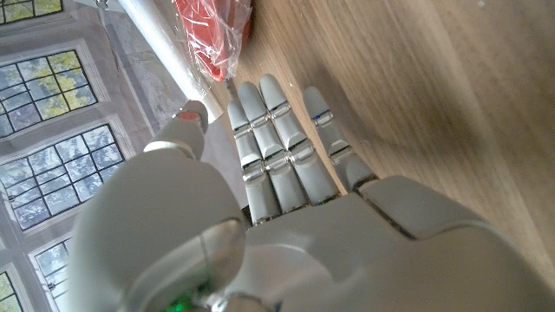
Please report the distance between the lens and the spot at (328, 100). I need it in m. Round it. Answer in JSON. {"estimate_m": 0.17}
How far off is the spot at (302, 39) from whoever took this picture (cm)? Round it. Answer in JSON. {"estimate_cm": 16}
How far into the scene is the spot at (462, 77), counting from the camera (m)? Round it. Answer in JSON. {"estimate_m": 0.09}
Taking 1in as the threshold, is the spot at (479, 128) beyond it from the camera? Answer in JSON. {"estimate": true}
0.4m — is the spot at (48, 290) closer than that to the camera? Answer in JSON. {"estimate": false}
